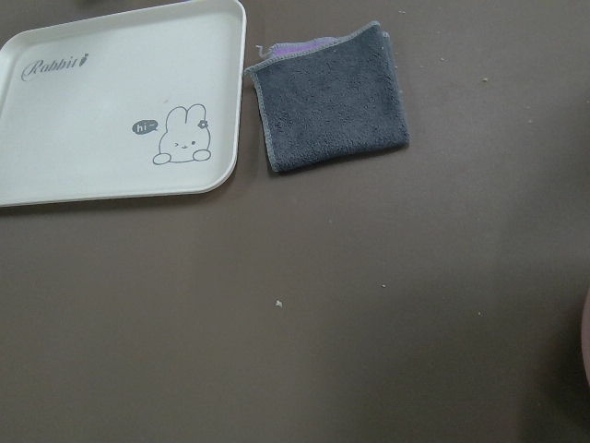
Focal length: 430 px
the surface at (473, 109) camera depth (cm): 35.8
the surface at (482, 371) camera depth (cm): 29.5
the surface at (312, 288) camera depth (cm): 34.0
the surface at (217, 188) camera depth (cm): 38.8
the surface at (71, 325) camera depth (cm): 37.6
